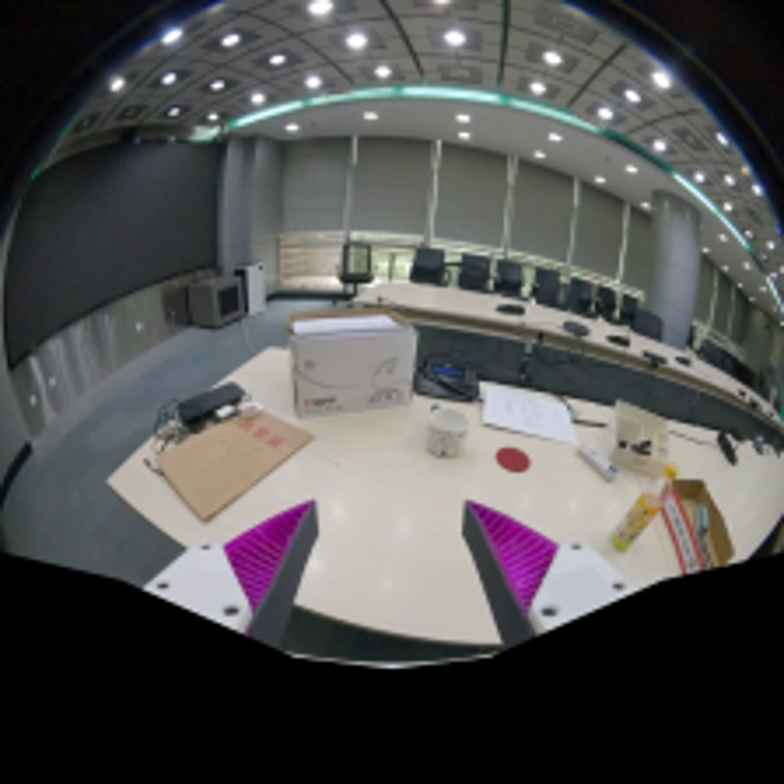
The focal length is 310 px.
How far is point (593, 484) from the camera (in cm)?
60.6
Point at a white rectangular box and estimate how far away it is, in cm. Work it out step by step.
Location: (351, 362)
Endpoints: (292, 364), (414, 364)
Size in the image = 414 - 292 = 122 px
True size: about 31.3 cm
Distance = focal length * true size / size in the image = 310 * 31.3 / 122 = 79.5 cm
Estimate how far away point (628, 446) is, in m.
0.648
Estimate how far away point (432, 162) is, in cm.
409.9
